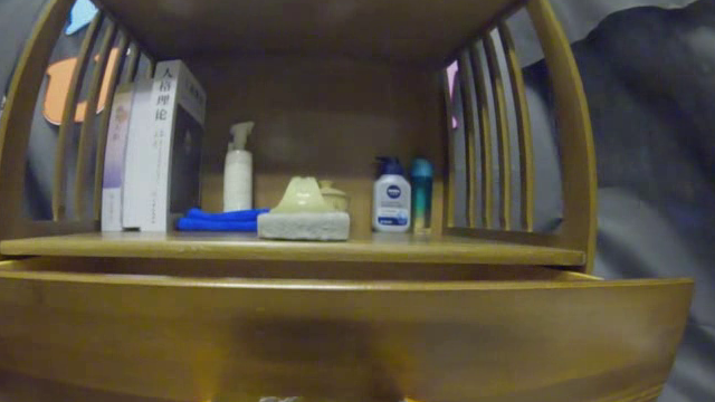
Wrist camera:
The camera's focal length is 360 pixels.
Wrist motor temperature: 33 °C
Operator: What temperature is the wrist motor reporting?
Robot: The wrist motor is reporting 33 °C.
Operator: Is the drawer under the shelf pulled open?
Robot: Yes, the drawer under the shelf is pulled open.
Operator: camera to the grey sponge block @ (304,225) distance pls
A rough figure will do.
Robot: 10 inches
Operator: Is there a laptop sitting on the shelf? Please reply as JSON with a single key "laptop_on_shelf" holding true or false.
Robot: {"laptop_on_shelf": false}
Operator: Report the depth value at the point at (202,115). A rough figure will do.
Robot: 22 inches
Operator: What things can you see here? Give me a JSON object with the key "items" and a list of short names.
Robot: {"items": ["wooden shelf with slatted sides", "wooden drawer", "books", "white pump bottle", "blue cloth", "grey block", "pale yellow object", "white and blue Nivea bottle", "teal bottle", "dark fabric"]}
